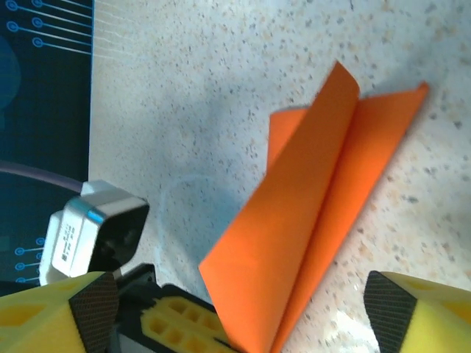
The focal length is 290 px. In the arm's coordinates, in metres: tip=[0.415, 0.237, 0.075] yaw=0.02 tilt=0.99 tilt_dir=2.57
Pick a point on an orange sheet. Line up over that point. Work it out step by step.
Orange sheet: at (331, 150)
Going straight down, the gripper lands at: (352, 254)
Offset right in the picture ≈ 0.005 m, ignoring height (the point only appears left of the landing spot because of the viewpoint)
Offset up in the picture ≈ 0.047 m
Picture right, in the arm's axes = (cos(yaw), sin(yaw)) = (cos(0.02), sin(0.02)) = (1.000, 0.020)
Picture up, in the arm's axes = (-sin(yaw), cos(yaw)) = (-0.020, 1.000)
Move = offset right × picture right + offset up × picture up = 0.005 × (1.000, 0.020) + 0.047 × (-0.020, 1.000) = (0.004, 0.047) m
Goal = tip + move = (0.415, 0.237) + (0.004, 0.047) = (0.419, 0.284) m
Distance to move = √(0.004² + 0.047²) = 0.047 m
Lined up to begin with (within 0.02 m)? 0.047 ≥ 0.02, so no
